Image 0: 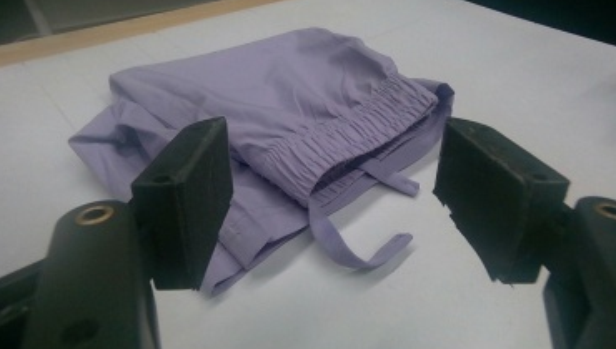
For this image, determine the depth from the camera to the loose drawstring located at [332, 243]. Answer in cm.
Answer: From the viewpoint of this photo, the loose drawstring located at [332, 243] is 17.9 cm away.
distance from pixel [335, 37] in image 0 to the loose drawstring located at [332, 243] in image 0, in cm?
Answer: The straight-line distance between pixel [335, 37] in image 0 and the loose drawstring located at [332, 243] in image 0 is 20.8 cm.
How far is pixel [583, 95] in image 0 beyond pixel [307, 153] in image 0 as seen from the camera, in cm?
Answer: From the camera, pixel [583, 95] in image 0 is more distant than pixel [307, 153] in image 0 by 13.6 cm.
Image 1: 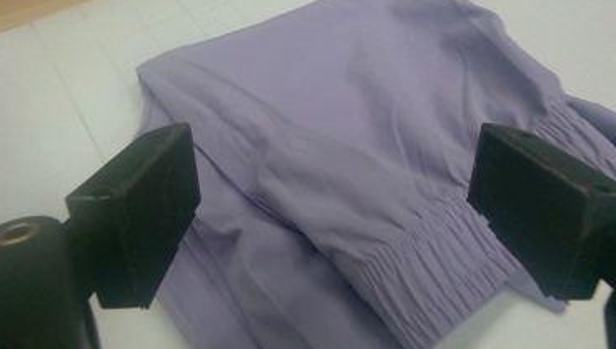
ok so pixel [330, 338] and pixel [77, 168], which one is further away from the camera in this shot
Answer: As for pixel [330, 338] and pixel [77, 168], the farther away is pixel [77, 168].
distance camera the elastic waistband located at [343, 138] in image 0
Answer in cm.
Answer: The distance between the lens and the elastic waistband located at [343, 138] in image 0 is 21.6 cm.
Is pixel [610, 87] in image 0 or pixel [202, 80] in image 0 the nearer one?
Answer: In the depth comparison of pixel [610, 87] in image 0 and pixel [202, 80] in image 0, the closer one is pixel [202, 80] in image 0.
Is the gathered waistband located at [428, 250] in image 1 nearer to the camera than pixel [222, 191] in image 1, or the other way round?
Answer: Between pixel [222, 191] in image 1 and the gathered waistband located at [428, 250] in image 1, the one closer to the camera is the gathered waistband located at [428, 250] in image 1.
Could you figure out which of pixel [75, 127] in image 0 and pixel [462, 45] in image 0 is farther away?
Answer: Checking pixel [75, 127] in image 0 against pixel [462, 45] in image 0, the farther from the camera turns out to be pixel [462, 45] in image 0.
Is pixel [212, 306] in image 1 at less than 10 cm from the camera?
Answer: No.
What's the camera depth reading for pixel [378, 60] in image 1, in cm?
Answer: Measured from the camera, pixel [378, 60] in image 1 is 21.2 cm away.
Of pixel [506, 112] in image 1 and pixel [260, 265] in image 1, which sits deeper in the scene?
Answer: Of pixel [506, 112] in image 1 and pixel [260, 265] in image 1, the more distant from the viewpoint is pixel [506, 112] in image 1.
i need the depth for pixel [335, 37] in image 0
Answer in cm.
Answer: From where the picture was taken, pixel [335, 37] in image 0 is about 31.7 cm away.
